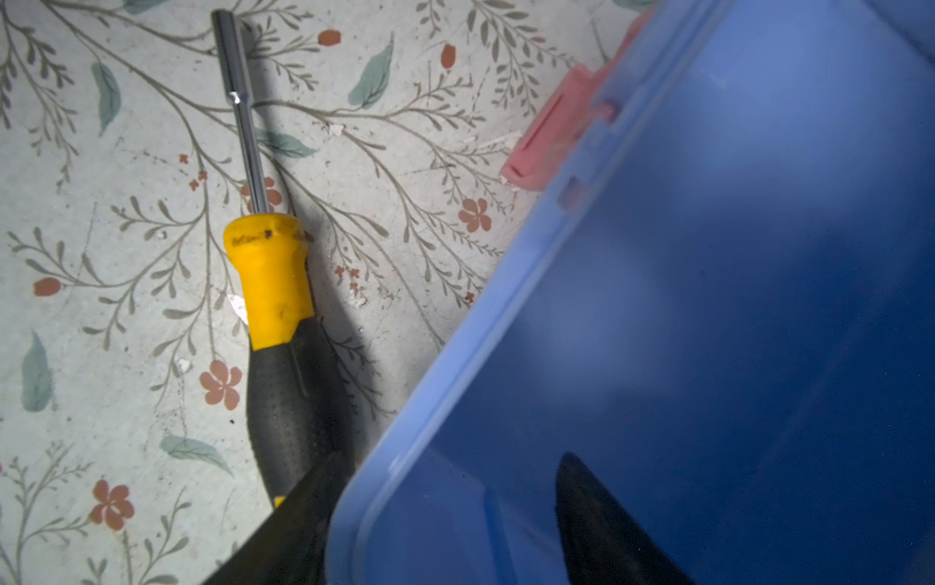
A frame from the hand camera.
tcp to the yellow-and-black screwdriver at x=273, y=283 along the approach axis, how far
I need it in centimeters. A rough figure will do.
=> 4cm forward.
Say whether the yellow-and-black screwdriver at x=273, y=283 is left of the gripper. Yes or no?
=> Yes.
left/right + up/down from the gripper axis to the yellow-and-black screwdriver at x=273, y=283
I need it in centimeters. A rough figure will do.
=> 6cm left; 4cm up.
